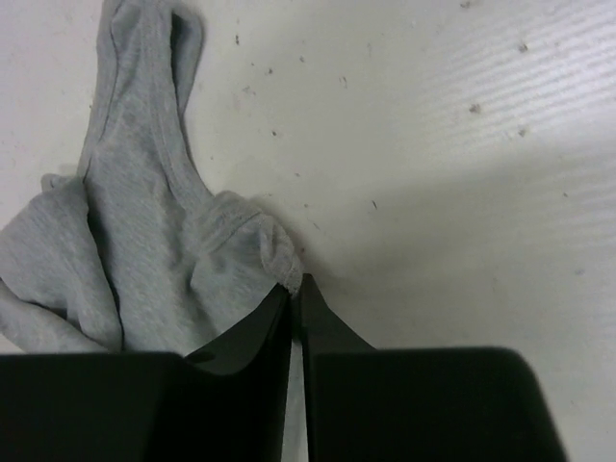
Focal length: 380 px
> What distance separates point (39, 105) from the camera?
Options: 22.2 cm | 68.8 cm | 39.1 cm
22.2 cm
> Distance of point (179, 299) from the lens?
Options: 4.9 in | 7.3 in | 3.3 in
7.3 in
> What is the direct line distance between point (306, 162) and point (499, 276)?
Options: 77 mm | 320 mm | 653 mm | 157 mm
77 mm
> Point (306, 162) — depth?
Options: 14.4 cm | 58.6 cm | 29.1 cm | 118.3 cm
14.4 cm
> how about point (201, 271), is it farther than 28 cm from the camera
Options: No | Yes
No
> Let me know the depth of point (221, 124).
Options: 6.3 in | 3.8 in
6.3 in
